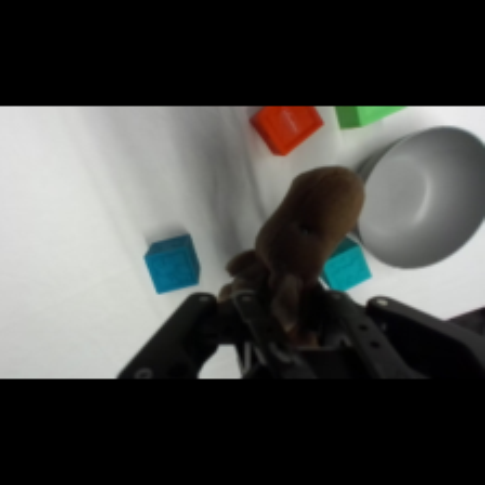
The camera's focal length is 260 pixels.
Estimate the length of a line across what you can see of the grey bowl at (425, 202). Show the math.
Physical span ≈ 17.1 cm
Edge pixels: (421, 133), (421, 267)
Span in the image = 267 − 133 = 134 px
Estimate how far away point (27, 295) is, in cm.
37.7
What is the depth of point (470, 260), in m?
0.432
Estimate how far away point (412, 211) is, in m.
0.379
